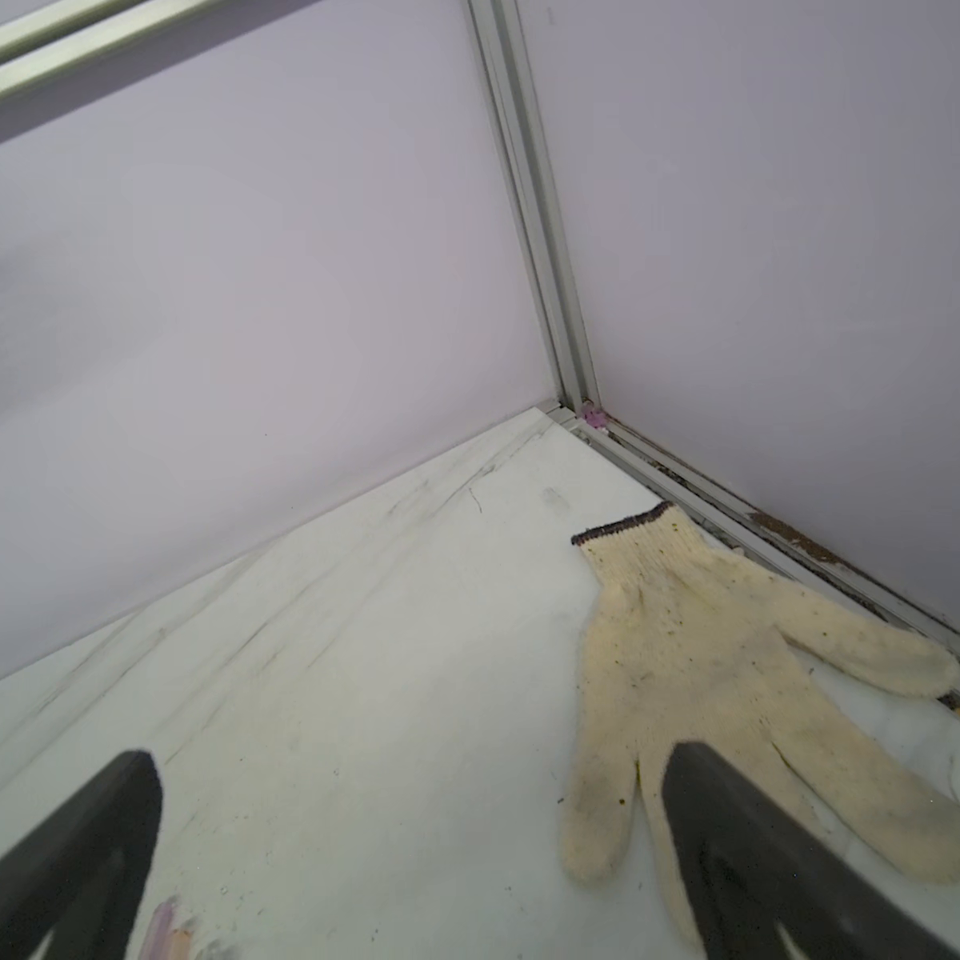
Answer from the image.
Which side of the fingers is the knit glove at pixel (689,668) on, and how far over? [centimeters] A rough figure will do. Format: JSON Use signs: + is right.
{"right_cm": 14}
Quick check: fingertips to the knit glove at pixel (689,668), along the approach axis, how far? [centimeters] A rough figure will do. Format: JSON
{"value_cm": 14}
